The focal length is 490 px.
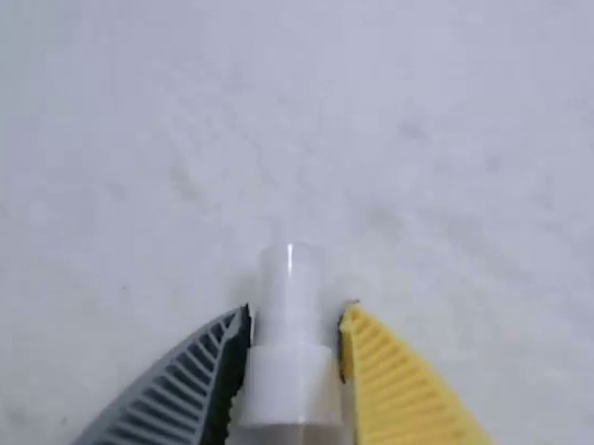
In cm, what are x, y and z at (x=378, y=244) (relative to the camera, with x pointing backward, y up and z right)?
(-15.7, -0.7, 2.6)

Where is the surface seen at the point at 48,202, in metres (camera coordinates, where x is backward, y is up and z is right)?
(-0.174, 0.007, -0.088)

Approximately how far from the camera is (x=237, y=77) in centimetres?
17.9

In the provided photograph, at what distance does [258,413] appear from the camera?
0.113 m

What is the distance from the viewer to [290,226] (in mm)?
162

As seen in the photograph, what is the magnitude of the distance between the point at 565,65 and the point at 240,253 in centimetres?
12.9

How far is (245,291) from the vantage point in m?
0.155

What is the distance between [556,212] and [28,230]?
174 millimetres

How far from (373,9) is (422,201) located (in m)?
0.080

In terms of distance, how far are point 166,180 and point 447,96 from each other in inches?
4.02

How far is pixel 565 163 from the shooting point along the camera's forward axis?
0.160 metres

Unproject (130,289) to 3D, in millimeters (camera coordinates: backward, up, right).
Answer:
(-159, -22, -54)

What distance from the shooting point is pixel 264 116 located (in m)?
0.178

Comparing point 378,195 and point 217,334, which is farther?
point 378,195

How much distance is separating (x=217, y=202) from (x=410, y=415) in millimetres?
100

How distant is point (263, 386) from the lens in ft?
0.376

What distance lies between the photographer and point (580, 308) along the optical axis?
0.469 ft

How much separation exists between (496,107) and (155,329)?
134 millimetres

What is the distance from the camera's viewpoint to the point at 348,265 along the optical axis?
15.5 cm

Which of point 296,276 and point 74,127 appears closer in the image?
point 296,276
